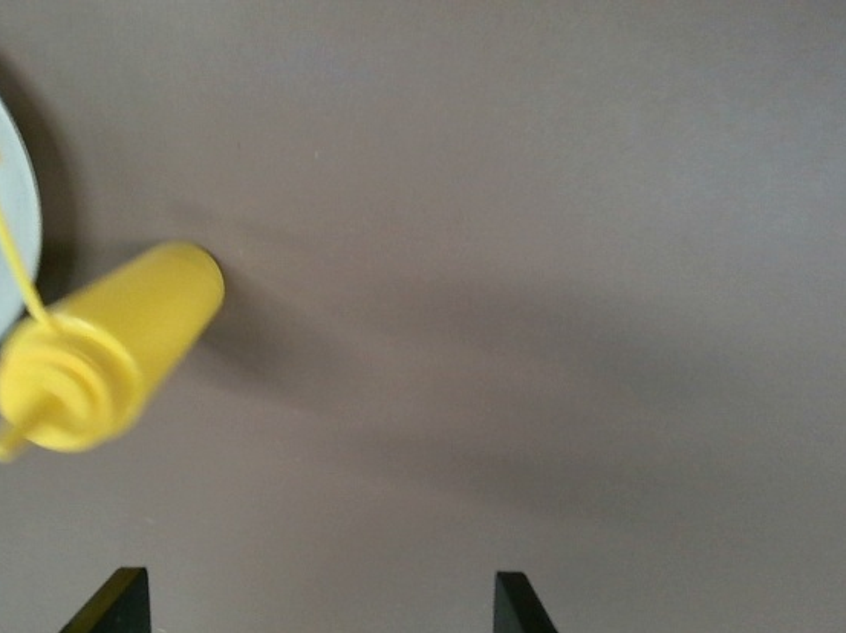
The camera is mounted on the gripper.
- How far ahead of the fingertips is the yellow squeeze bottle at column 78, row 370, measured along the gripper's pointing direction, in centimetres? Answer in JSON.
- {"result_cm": 3.9}
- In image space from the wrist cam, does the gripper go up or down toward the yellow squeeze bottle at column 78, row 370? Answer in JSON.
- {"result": "up"}
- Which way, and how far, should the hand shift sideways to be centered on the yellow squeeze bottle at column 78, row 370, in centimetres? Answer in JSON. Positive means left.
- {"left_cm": 8.4}
